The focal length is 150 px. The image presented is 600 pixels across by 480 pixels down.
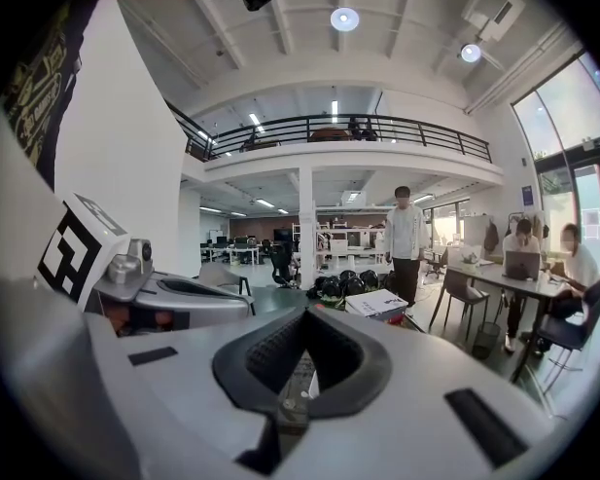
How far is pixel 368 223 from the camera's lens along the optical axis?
22.639 feet

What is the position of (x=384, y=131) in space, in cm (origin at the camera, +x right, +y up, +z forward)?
(176.7, 228.1, 239.9)

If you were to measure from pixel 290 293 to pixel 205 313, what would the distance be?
2.714 m

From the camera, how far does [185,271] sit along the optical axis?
12.619ft

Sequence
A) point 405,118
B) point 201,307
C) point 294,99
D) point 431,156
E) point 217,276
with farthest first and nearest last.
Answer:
point 294,99
point 405,118
point 431,156
point 217,276
point 201,307

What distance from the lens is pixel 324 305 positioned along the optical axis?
2.070m

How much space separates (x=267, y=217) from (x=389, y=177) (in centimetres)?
496.6

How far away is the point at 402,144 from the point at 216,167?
3883mm

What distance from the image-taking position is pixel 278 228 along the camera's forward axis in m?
6.429

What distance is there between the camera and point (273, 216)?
6439 millimetres

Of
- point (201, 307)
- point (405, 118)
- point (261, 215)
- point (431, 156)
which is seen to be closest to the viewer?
point (201, 307)

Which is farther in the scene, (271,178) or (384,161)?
(271,178)

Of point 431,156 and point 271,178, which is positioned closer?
point 431,156

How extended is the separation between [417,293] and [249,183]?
4779mm

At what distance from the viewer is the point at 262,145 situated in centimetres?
293.3

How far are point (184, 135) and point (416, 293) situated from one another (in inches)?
152.93

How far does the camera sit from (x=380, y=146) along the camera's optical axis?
219.8 centimetres

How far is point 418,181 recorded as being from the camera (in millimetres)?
3273

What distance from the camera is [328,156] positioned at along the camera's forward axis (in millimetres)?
2457

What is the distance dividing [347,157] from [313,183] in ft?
5.554

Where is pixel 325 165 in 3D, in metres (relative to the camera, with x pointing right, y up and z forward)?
(0.455, 1.370, 2.486)

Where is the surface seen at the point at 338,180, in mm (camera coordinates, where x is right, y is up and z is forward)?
(1057, 1625, 3773)
